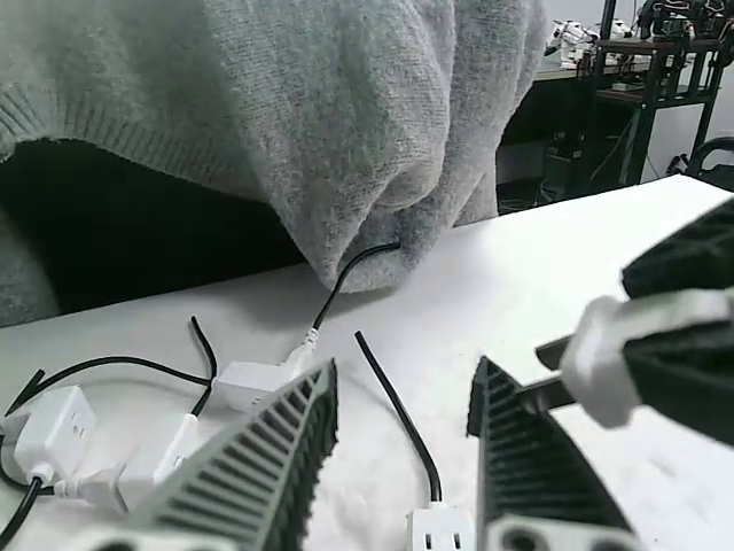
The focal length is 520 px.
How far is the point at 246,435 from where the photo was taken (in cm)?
10.3

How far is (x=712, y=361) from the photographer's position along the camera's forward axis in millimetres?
68

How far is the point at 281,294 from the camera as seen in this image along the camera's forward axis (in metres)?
0.362

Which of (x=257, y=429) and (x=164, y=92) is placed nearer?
(x=257, y=429)

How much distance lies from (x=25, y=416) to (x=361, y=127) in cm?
23.8

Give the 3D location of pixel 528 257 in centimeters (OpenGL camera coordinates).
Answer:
(12.9, 1.0, -39.3)

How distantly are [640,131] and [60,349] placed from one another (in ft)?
5.678

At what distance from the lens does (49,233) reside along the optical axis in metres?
0.393

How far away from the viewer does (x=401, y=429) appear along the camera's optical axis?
0.262 metres

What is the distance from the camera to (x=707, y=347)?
2.71 inches

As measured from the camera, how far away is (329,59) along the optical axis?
1.052 ft

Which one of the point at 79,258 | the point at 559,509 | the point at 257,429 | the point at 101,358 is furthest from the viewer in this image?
the point at 79,258

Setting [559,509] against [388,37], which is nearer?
[559,509]

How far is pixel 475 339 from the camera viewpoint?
31.7 cm

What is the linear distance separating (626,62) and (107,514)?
187.2cm

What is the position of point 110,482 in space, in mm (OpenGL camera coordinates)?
(-108, -93, -228)

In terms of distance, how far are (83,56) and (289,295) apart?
20.0cm
